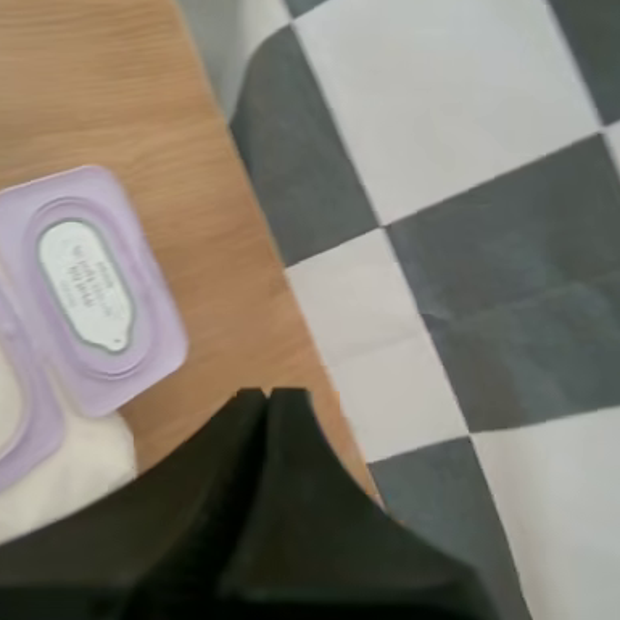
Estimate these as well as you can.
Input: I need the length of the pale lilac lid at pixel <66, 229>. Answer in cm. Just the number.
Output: 11.0
